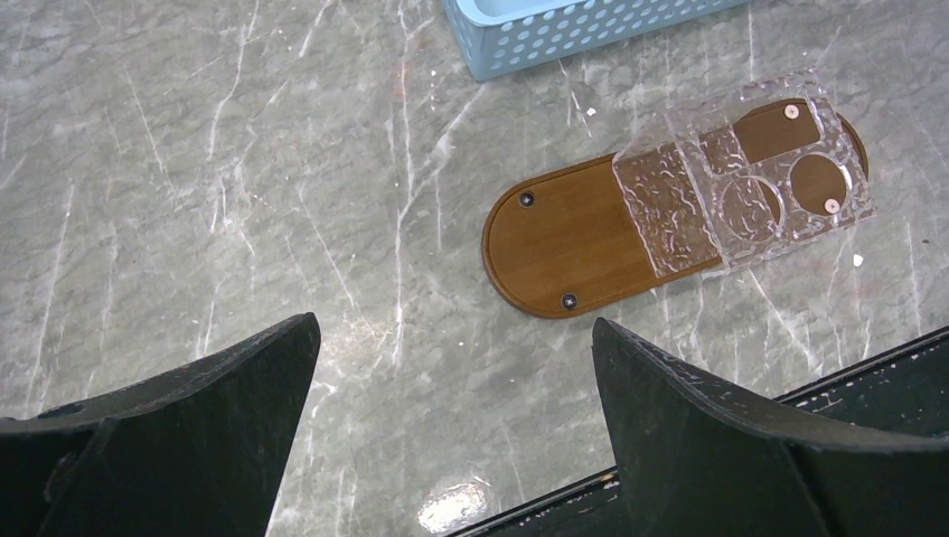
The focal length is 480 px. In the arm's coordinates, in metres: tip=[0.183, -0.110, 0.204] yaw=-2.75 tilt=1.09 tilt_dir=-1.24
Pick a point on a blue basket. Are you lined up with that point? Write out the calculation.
Blue basket: pixel (515, 34)
Spot straight below the gripper: (432, 351)
Offset right in the picture: about 0.045 m
Offset up in the picture: about 0.205 m
Picture right, in the arm's axes = (cos(yaw), sin(yaw)) = (cos(-2.75), sin(-2.75)) = (-0.924, -0.382)
Picture up, in the arm's axes = (-sin(yaw), cos(yaw)) = (0.382, -0.924)
Move = offset right * picture right + offset up * picture up = 0.045 * (-0.924, -0.382) + 0.205 * (0.382, -0.924) = (0.037, -0.207) m
New position = tip + move = (0.183, -0.110) + (0.037, -0.207) = (0.220, -0.317) m
Length of the move = sqrt(0.037^2 + (-0.207)^2) = 0.210 m
Lined up (within 0.02 m)? 0.210 >= 0.02, so no
